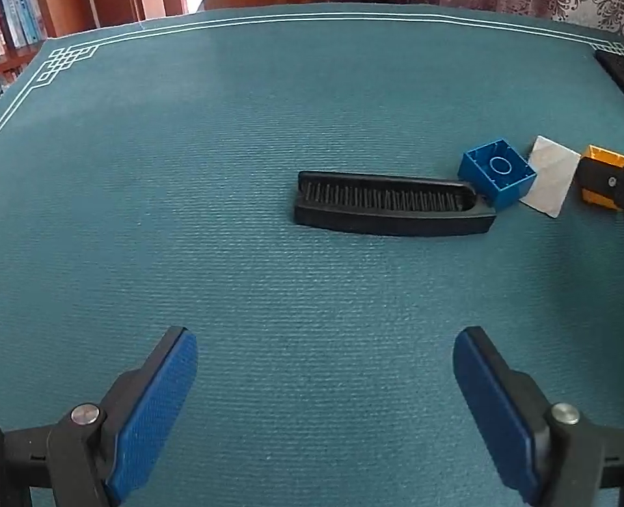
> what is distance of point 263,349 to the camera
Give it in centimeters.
Approximately 17 cm.
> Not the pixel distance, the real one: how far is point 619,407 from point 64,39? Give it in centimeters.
Approximately 61 cm.
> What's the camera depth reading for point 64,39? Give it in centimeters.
Approximately 37 cm.
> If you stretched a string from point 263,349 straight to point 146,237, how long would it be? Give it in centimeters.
Approximately 9 cm.
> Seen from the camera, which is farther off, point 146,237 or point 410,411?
Point 146,237.
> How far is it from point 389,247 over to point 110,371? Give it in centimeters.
Approximately 15 cm.
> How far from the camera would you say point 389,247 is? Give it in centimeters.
Approximately 20 cm.
